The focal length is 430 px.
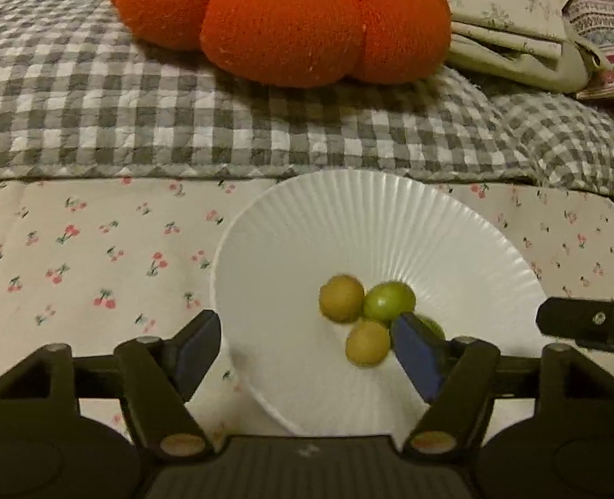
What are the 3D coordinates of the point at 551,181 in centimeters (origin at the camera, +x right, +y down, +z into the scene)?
(28.3, -7.4, 43.1)

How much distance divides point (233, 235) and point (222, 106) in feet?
0.456

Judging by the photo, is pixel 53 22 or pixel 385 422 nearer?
pixel 385 422

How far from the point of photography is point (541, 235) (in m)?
0.371

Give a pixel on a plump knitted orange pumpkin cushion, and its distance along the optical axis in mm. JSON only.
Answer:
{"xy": [279, 6], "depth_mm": 282}

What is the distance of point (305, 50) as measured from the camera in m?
0.299

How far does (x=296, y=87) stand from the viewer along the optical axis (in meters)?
0.332

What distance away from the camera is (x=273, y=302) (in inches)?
9.56

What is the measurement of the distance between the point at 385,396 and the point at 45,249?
0.799 feet

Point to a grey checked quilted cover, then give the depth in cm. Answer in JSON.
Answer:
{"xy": [27, 92], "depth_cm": 28.4}

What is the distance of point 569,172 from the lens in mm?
417

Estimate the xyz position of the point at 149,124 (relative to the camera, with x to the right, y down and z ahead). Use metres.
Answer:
(-0.125, -0.098, 0.311)

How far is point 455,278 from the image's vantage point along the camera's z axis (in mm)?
293

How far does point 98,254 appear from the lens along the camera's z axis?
0.267 m

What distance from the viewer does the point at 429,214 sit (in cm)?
31.0

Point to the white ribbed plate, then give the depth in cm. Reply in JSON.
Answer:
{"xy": [370, 207], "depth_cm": 30.7}

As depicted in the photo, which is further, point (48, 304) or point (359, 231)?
point (359, 231)

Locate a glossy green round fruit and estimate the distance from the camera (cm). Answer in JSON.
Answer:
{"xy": [389, 301], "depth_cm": 25.5}

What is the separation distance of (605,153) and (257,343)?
519mm

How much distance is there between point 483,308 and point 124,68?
1.125ft

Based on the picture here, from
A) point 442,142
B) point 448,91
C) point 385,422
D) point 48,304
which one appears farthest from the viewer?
point 448,91
